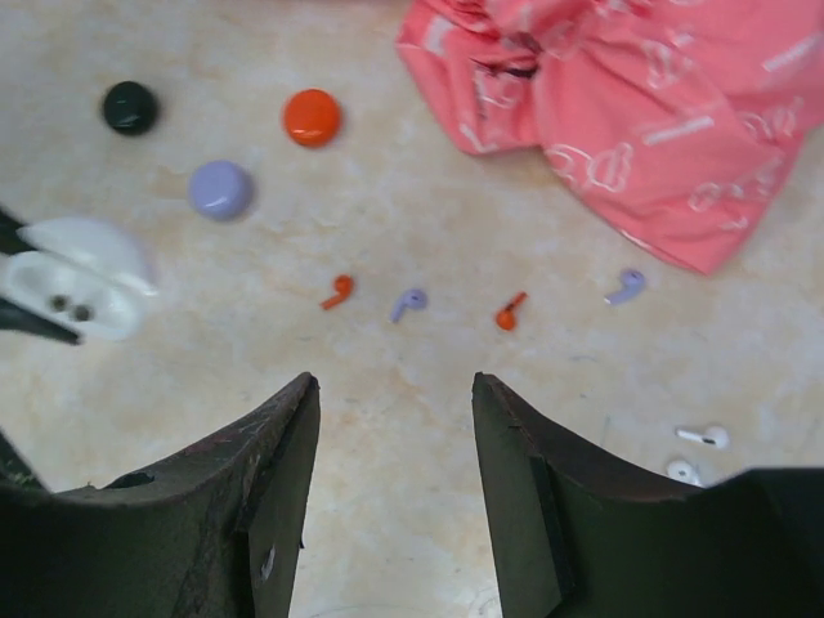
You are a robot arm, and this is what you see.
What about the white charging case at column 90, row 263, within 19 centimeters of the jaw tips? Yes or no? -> yes
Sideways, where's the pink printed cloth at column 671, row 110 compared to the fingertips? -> 16.8 centimeters to the right
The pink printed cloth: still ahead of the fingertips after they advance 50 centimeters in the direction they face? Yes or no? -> no
